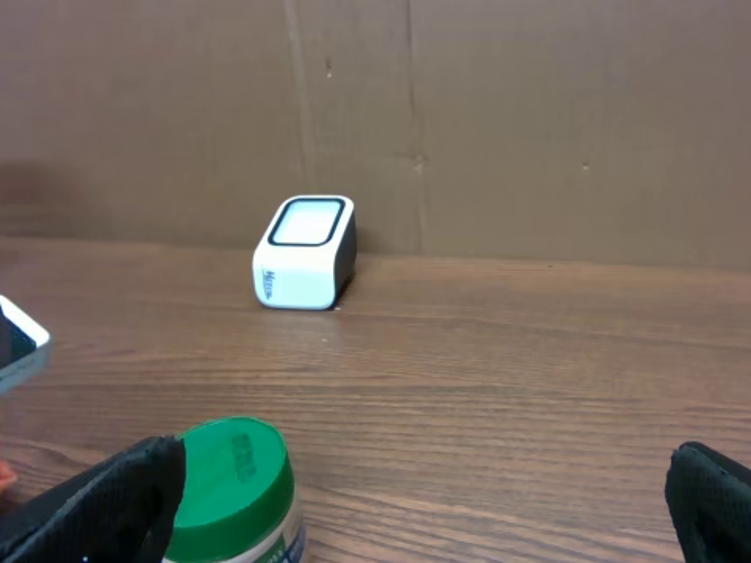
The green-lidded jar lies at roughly 21 centimetres from the camera.
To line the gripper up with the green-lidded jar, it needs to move 8 centimetres left.
